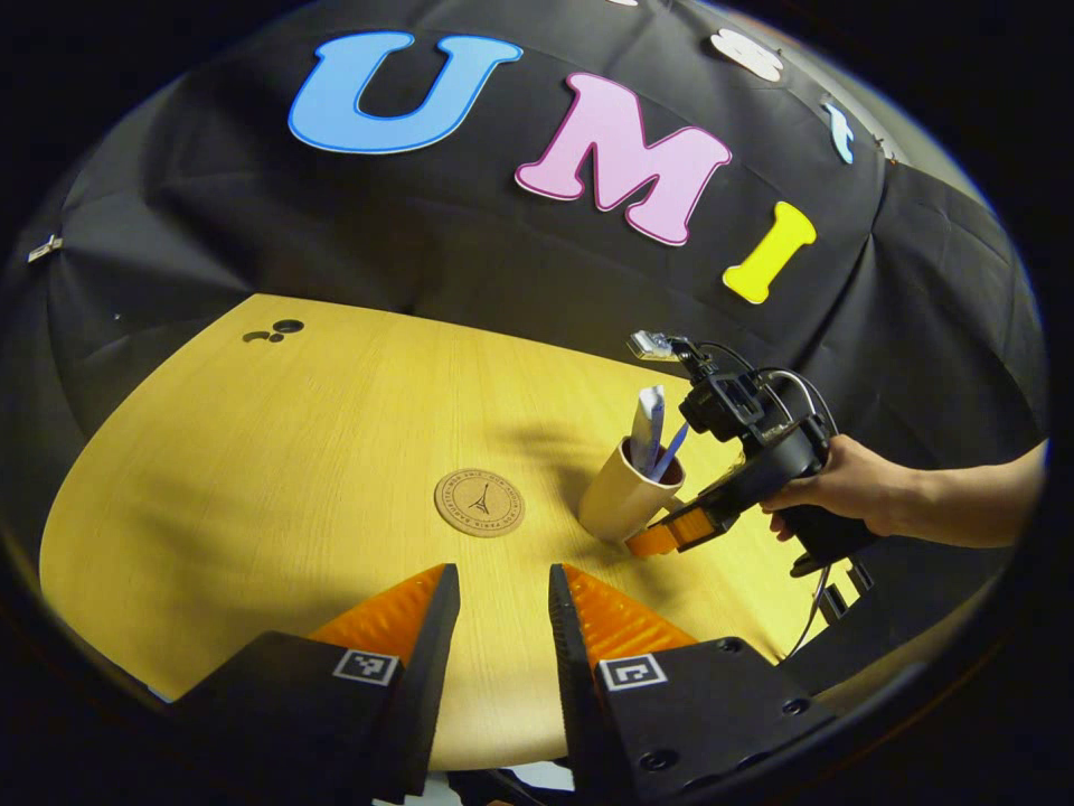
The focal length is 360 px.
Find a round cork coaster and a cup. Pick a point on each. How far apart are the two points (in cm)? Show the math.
Round cork coaster: pixel (476, 496), depth ≈ 33.0 cm
Cup: pixel (620, 502), depth ≈ 31.2 cm
Difference across the image ≈ 13.5 cm
Depth difference = 33.0 - 31.2 = 1.8 cm
Distance = √(difference across the image² + depth difference²) = √(13.5² + 1.8²) = 13.6 cm
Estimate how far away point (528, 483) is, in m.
0.372
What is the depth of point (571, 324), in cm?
70.4
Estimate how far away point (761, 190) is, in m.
0.456
